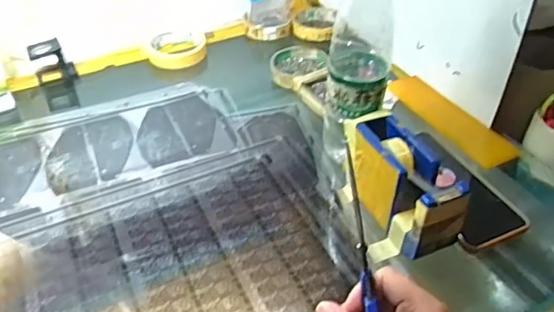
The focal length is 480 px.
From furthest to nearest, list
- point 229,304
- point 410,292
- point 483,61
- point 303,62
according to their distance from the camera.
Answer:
point 303,62, point 483,61, point 229,304, point 410,292

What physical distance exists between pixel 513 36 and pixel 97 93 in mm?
594

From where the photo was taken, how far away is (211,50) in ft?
2.677

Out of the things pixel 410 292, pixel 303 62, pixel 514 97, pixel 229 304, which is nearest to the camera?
pixel 410 292

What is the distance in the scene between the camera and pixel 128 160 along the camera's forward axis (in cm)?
56.5

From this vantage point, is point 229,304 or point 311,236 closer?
point 229,304

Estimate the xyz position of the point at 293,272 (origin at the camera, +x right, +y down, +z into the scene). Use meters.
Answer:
(0.015, 0.106, 0.438)

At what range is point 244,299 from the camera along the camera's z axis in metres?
0.416

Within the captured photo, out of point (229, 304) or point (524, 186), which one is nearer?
point (229, 304)

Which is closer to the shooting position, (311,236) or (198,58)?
(311,236)

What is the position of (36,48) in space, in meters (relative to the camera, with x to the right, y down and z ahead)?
(-0.343, -0.153, 0.685)

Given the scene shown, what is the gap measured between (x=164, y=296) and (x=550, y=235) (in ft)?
1.512

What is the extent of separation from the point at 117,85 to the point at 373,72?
1.425 ft

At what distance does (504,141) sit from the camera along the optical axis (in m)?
0.579

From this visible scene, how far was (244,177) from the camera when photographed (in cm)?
53.7

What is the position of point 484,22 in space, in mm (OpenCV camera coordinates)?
(235, -151, 546)

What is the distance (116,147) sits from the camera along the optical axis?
58.0cm

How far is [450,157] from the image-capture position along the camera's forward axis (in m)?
0.557

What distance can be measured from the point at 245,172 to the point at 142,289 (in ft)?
0.579

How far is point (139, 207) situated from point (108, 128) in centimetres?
15.6

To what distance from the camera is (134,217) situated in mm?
492

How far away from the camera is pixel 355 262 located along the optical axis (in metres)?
0.446

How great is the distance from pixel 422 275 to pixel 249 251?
1.189ft
